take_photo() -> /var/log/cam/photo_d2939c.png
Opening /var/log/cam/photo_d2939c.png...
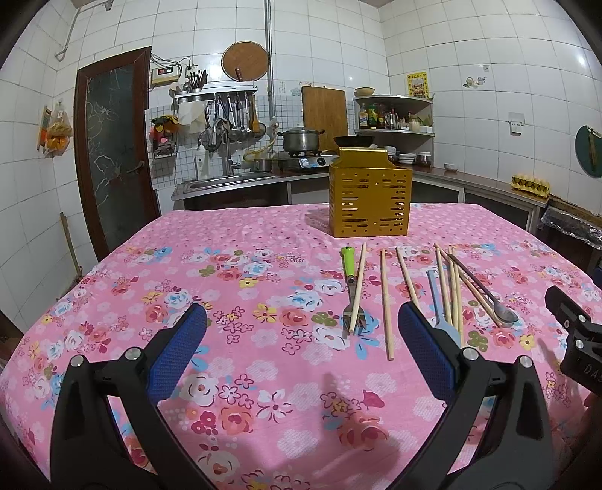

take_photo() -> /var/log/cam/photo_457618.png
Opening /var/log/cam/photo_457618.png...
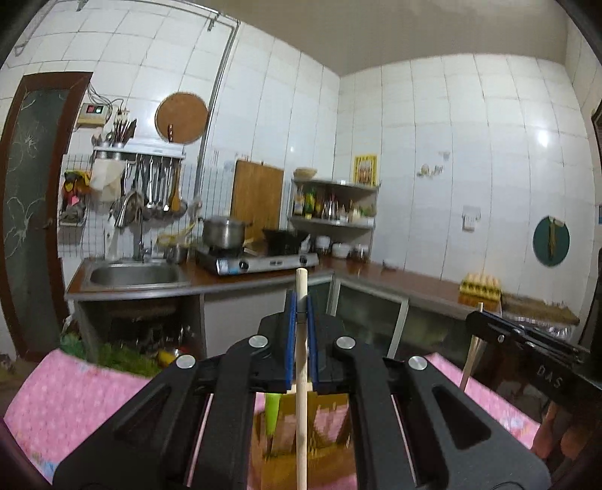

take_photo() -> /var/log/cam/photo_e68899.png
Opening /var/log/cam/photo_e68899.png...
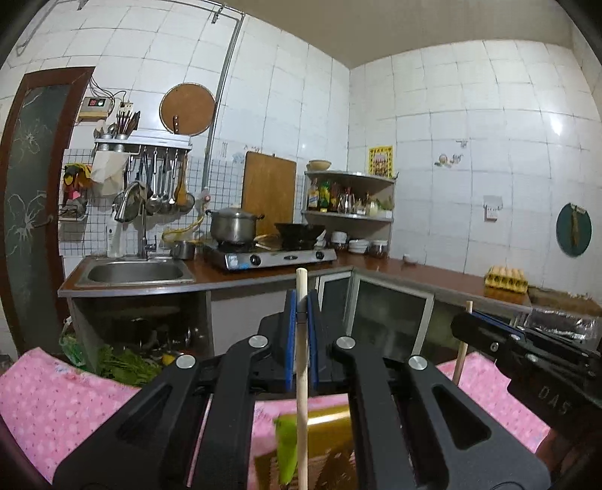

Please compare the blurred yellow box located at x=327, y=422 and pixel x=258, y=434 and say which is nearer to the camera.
Looks like the blurred yellow box located at x=327, y=422.

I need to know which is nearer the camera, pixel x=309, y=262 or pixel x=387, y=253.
Pixel x=309, y=262 is closer.

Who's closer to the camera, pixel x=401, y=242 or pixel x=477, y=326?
Pixel x=477, y=326 sits closer.

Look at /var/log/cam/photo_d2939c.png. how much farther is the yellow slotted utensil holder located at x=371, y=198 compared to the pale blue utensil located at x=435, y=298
That's about 15.5cm.

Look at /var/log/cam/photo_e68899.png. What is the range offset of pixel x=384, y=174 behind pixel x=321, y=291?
I'd say 58.5cm.

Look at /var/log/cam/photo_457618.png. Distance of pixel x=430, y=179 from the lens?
Its depth is about 157.5cm.

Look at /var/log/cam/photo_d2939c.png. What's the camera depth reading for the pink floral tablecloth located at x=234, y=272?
33.0cm from the camera.

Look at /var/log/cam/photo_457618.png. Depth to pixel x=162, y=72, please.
101.5cm, roughly.

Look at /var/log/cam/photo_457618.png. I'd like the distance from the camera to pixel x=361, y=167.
It's roughly 203.4cm from the lens.

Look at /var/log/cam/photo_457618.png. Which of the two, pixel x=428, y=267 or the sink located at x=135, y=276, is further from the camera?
The farther one is pixel x=428, y=267.

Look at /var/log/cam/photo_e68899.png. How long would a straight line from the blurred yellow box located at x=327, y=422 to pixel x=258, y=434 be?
About 18.9cm.

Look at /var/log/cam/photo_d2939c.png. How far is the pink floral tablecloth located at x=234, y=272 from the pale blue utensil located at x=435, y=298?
27.9cm

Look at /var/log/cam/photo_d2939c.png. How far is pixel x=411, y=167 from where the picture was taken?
That's 163.3cm.

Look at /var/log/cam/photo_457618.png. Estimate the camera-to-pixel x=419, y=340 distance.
113.7cm from the camera.

